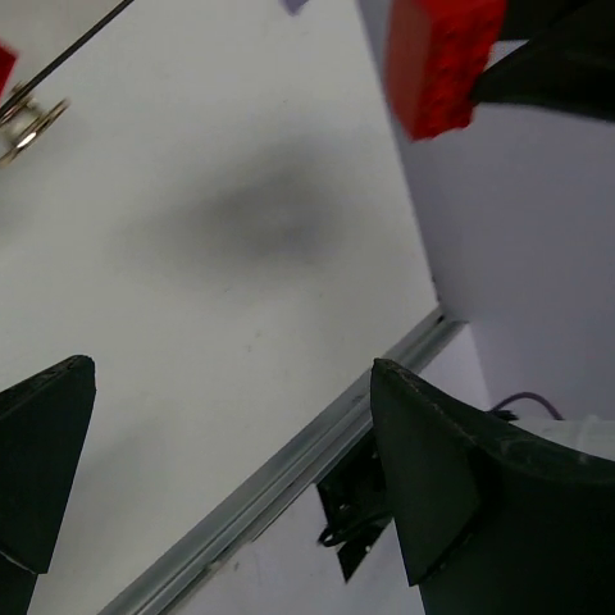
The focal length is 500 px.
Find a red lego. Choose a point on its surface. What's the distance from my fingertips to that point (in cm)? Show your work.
Where the fingertips would meet: pixel (229, 369), depth ≈ 14.9 cm
Red lego: pixel (441, 39), depth ≈ 20.7 cm
Forward = object depth - fingertip depth = 20.7 - 14.9 = 5.8 cm
Right of the fingertips ≈ 8.6 cm
Down from the fingertips ≈ -13.0 cm
Total distance = √(forward² + right² + down²) = √(5.8² + 8.6² + (-13.0)²) = 16.6 cm
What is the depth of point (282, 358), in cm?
47.1
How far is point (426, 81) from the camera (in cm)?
22.4
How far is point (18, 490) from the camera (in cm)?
10.1
